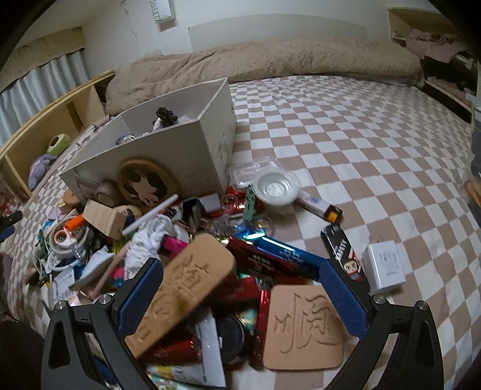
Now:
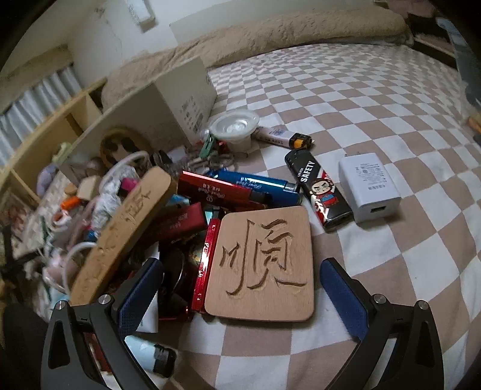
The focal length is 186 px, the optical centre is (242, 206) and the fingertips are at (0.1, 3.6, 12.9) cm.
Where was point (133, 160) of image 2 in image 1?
[166, 207]
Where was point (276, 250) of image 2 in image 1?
[318, 320]
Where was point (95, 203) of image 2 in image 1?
[126, 253]
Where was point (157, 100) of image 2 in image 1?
[199, 142]
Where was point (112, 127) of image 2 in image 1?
[137, 157]
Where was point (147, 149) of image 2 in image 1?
[177, 192]
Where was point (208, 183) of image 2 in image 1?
[258, 254]
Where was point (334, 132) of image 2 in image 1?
[359, 204]
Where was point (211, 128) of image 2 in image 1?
[253, 183]
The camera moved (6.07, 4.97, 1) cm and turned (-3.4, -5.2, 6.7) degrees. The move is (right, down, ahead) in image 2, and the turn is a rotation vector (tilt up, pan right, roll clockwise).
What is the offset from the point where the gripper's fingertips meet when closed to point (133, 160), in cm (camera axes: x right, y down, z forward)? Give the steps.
Same point in image 1: (166, 207)
Lens distortion: too large to triangulate
Depth by eye ~ 17.7 cm
Right of the camera ~ -12.2 cm
Down from the camera ~ -5.1 cm
From the fingertips = (right, down, depth) - fingertips = (-12.2, -5.1, 17.7) - (0.1, 3.6, 12.9) = (-12.3, -8.7, 4.8) cm
Between the fingers? no
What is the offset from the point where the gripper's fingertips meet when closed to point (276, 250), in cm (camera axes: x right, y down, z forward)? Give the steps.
Same point in image 1: (318, 320)
Lens distortion: too large to triangulate
Depth by eye ~ 10.8 cm
Right of the camera = (x - centre x) * depth / focal length = (276 - 242) * 10.8 / 186 = 2.0 cm
Down from the camera = (y - centre y) * depth / focal length = (250 - 206) * 10.8 / 186 = 2.6 cm
From the fingertips = (right, down, depth) - fingertips = (2.0, 2.6, 10.8) - (0.1, 3.6, 12.9) = (1.9, -1.0, -2.1) cm
Between the fingers? maybe
